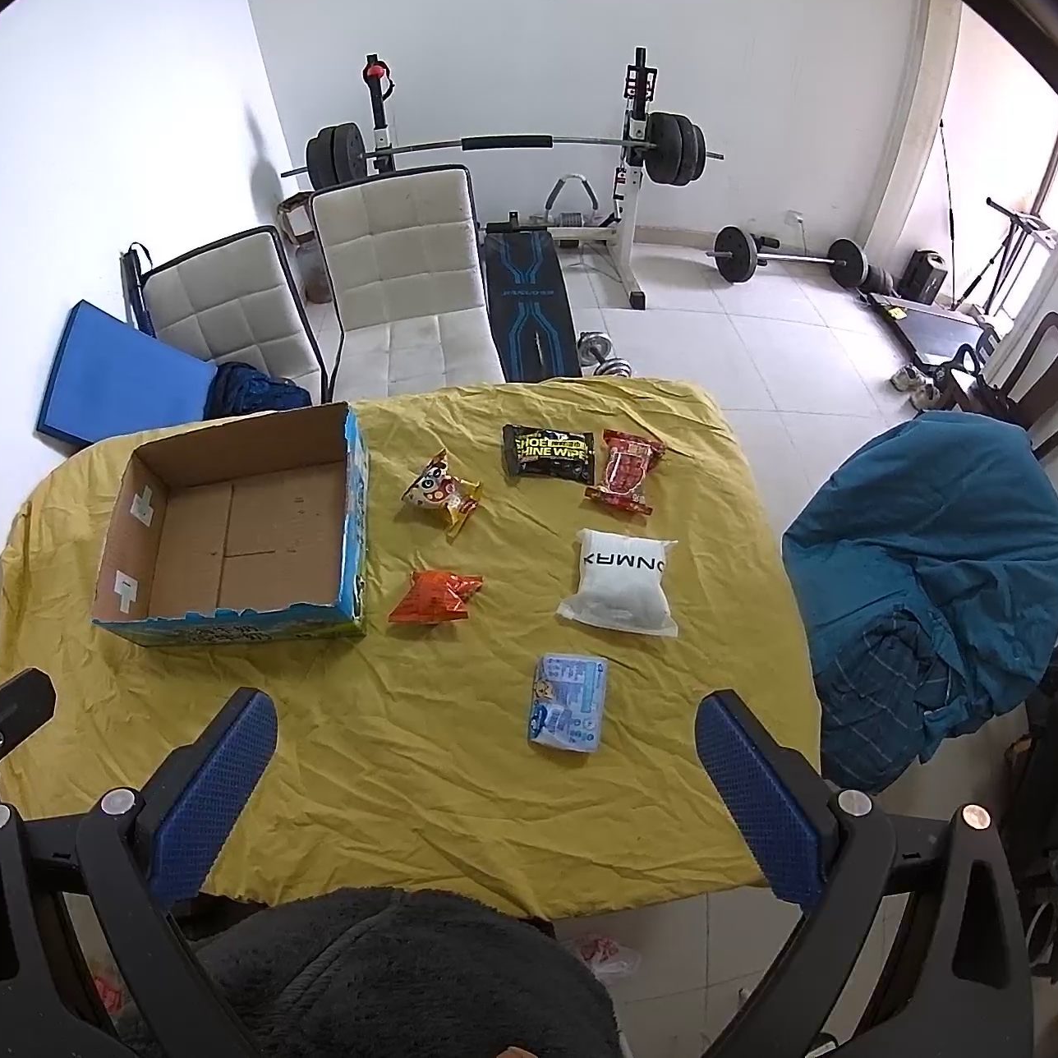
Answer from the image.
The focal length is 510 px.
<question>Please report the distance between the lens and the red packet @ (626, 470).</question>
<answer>23 inches</answer>
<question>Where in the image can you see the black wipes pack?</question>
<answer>(548, 452)</answer>
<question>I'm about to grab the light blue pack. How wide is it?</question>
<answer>3 inches</answer>
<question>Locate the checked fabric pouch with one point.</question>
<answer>I can't answer that: there isn't a checked fabric pouch in the photo.</answer>
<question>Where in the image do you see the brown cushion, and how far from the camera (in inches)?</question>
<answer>I can't see the brown cushion here.</answer>
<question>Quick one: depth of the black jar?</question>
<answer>This photo doesn't show any black jar.</answer>
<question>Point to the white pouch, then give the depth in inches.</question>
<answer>(621, 586), 20 inches</answer>
